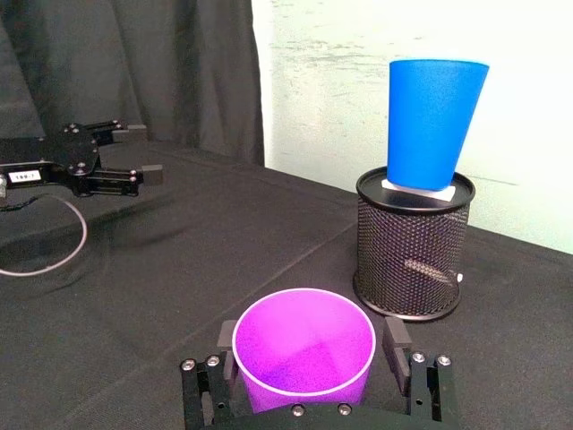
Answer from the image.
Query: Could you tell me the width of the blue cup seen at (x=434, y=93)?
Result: 5.0 centimetres
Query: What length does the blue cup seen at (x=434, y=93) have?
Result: 8.3 centimetres
